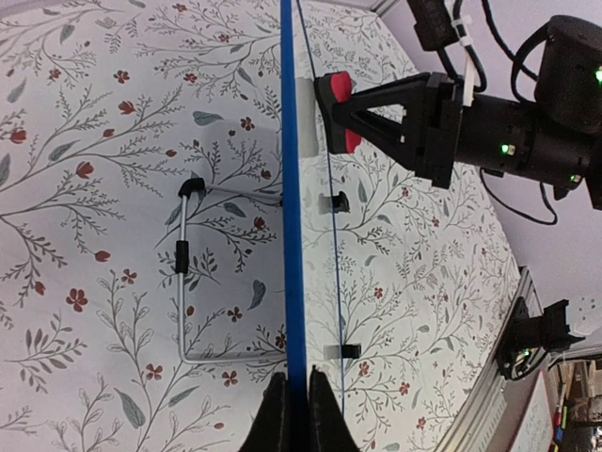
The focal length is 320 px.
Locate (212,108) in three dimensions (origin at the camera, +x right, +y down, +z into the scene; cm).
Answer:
(-8.9, -11.6, 30.9)

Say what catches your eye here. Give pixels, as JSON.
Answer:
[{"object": "bent metal wire stand", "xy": [182, 306]}]

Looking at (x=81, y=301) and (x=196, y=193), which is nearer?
(x=81, y=301)

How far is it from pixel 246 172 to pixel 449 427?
42.6cm

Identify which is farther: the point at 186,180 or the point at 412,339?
the point at 412,339

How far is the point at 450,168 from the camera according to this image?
7.69 inches

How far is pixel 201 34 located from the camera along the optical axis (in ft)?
1.091

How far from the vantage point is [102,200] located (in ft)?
0.742

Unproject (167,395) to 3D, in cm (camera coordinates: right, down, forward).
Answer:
(-10.0, 13.2, 20.8)

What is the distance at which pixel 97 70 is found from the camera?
249 mm

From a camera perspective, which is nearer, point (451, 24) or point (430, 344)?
point (451, 24)

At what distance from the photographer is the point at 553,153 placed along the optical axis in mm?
168

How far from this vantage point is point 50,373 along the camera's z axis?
165 mm

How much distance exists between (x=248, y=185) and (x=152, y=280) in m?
0.128

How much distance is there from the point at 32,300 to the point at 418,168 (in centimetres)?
30.2

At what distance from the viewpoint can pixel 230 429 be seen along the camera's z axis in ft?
0.728

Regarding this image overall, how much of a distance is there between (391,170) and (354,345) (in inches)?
9.93

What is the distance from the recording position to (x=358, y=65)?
489mm
